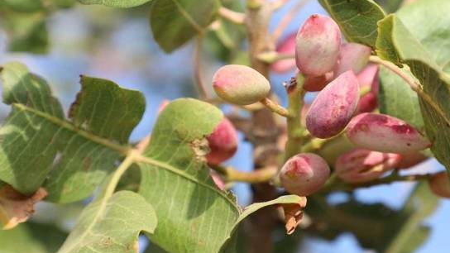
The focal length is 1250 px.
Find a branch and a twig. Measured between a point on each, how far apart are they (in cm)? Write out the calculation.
Branch: pixel (373, 183), depth: about 36.0 cm
Twig: pixel (199, 67), depth: about 39.4 cm
Difference across the image: about 6.3 cm
Depth difference = 39.4 - 36.0 = 3.4 cm
Distance = sqrt(difference across the image^2 + depth difference^2) = sqrt(6.3^2 + 3.4^2) = 7.2 cm
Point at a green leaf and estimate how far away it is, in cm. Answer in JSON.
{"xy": [183, 13], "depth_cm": 36.5}
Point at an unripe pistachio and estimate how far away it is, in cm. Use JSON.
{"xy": [385, 134], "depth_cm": 31.2}
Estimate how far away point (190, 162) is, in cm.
32.9
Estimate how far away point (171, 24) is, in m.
0.370
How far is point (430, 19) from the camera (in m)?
0.333
